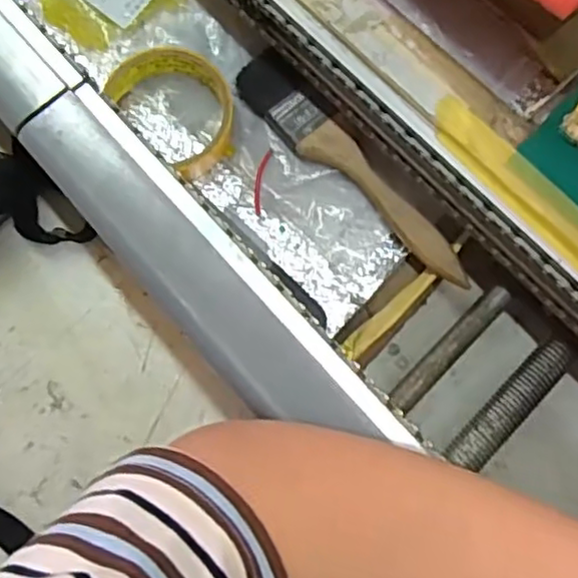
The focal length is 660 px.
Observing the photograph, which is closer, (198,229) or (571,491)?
(198,229)

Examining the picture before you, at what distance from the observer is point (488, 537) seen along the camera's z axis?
282 mm

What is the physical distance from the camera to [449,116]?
1.153ft

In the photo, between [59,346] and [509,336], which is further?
[59,346]

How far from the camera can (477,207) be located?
14.32 inches

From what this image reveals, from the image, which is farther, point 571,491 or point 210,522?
point 571,491

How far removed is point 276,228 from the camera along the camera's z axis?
0.437 metres

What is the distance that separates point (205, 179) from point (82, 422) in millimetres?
238

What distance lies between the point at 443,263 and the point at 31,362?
34.5 centimetres

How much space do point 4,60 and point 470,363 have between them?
0.339 metres

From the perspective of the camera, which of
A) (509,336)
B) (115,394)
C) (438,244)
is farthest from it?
(115,394)

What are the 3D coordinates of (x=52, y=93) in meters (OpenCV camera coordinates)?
(-0.131, -0.108, 0.344)

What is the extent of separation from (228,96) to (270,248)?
0.104 metres

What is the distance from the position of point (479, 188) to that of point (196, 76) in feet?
0.678

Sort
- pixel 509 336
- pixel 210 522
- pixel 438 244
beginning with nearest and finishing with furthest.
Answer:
pixel 210 522
pixel 438 244
pixel 509 336

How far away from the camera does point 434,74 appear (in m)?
0.354

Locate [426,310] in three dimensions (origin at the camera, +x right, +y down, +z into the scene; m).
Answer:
(0.088, 0.009, 0.452)

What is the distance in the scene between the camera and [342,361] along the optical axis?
34.2 centimetres

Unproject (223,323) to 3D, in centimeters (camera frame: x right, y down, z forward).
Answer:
(-3.3, 1.4, 33.5)

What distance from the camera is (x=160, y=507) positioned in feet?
0.818

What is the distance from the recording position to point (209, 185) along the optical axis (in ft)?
1.428

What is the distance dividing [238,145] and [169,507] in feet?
0.854

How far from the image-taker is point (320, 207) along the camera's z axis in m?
0.434
